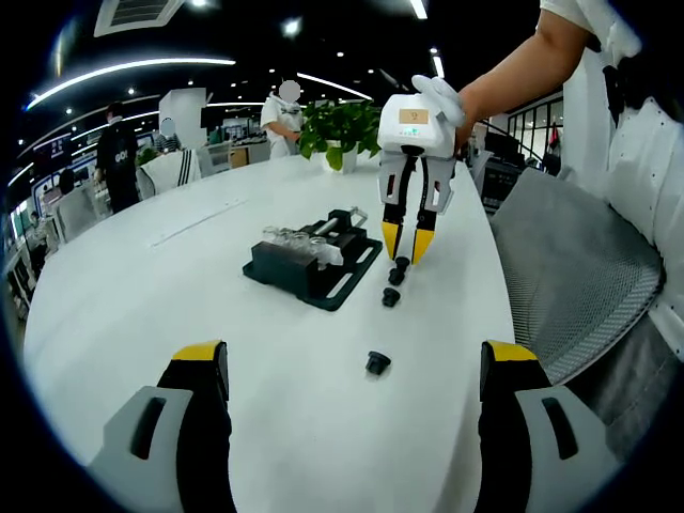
From the look of it, the lone stopper @ (x=376, y=364) is 15.1 cm from the camera.
The spot at (x=231, y=224) lies at roughly 40.4 cm from the camera.
The camera sees the spot at (x=245, y=171) at a depth of 97.7 cm.
The spot at (x=245, y=171) and the lone stopper @ (x=376, y=364) sit about 108.4 cm from each other.
The spot at (x=200, y=258) has a depth from the camera of 29.4 cm.
The estimated depth of the spot at (x=278, y=304) from the camera is 22.1 cm.
The spot at (x=231, y=224) and the spot at (x=336, y=135) are 52.1 cm apart.
